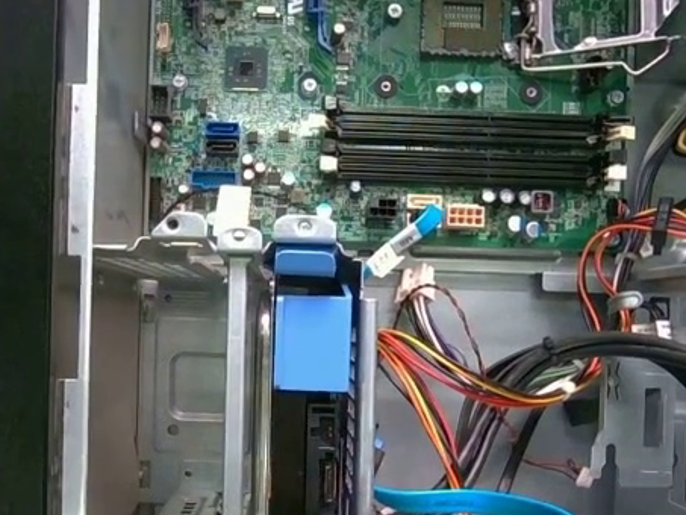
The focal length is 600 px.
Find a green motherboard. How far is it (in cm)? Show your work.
Location: (359, 55)
Opposite edges: (154, 89), (625, 99)
Size in pixels = √((625 - 154)² + (99 - 89)²) = 471 px
Actual size ≈ 24.1 cm
Distance from the camera = focal length × actual size / size in pixels = 600 × 24.1 / 471 = 30.7 cm
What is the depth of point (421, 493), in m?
0.21
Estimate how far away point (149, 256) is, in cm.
19.5
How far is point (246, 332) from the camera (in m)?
0.17
